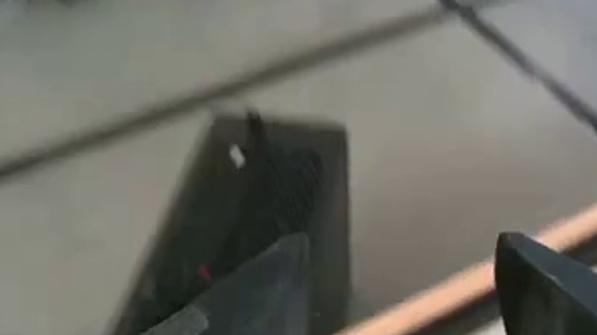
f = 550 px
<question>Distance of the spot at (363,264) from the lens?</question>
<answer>Maybe 1417 mm.</answer>
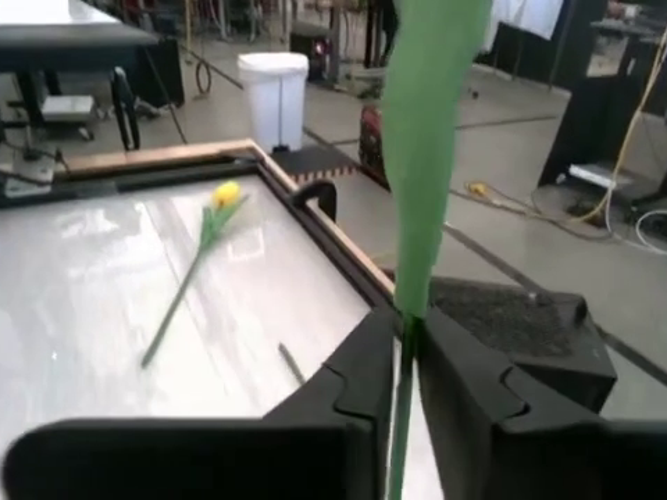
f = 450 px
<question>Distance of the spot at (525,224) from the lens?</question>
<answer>Maybe 2439 mm.</answer>
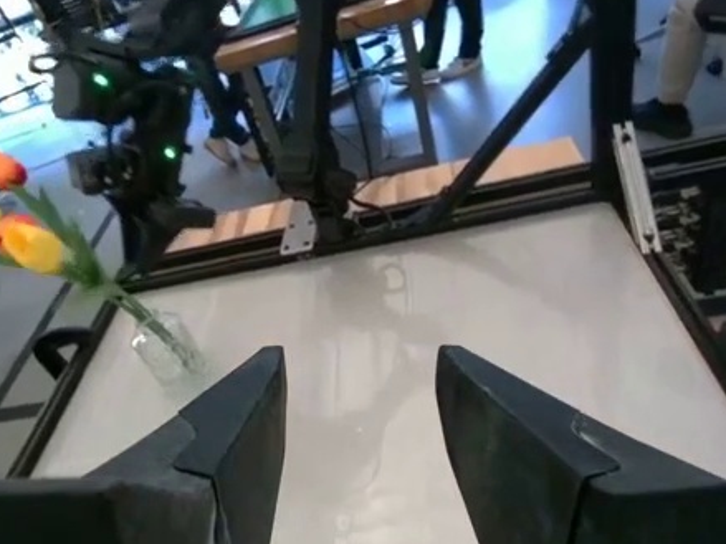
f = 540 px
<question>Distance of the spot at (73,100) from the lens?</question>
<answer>Maybe 431 mm.</answer>
